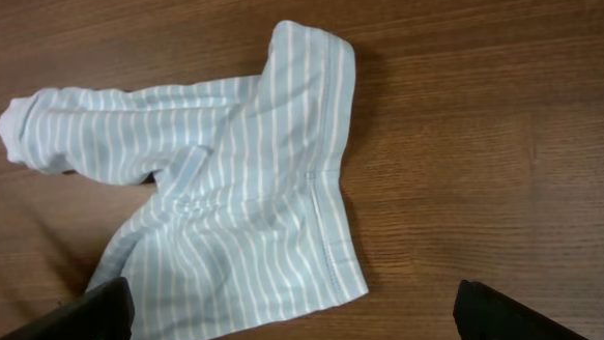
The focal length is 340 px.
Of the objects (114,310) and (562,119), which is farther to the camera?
(562,119)

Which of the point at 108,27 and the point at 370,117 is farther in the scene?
the point at 108,27

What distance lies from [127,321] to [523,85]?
0.791 ft

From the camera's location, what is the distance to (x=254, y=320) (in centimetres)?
24.0

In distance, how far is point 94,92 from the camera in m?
0.27

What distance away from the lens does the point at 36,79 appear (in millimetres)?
281

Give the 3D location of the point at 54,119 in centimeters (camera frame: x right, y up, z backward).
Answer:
(-20.0, 4.1, -26.9)

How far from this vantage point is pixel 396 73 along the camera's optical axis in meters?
0.23

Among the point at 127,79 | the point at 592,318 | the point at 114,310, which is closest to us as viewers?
the point at 114,310

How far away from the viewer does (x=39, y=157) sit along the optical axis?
267mm

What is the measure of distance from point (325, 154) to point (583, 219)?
0.16m

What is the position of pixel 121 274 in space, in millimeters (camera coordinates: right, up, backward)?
(-142, -82, -263)

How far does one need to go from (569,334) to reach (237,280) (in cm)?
21.1

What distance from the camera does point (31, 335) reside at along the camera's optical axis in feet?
0.20

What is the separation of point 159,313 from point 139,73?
0.613ft

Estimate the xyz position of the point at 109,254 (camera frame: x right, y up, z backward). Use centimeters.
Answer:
(-15.0, -6.6, -26.0)

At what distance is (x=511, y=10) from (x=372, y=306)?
8.32 inches

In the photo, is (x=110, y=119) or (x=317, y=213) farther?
(x=110, y=119)

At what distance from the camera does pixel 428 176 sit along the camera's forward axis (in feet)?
0.72

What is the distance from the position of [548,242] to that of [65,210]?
353 millimetres

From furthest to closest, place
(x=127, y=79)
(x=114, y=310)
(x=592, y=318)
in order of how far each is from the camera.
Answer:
1. (x=127, y=79)
2. (x=592, y=318)
3. (x=114, y=310)

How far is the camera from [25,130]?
0.27 metres

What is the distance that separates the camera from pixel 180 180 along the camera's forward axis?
0.805 ft
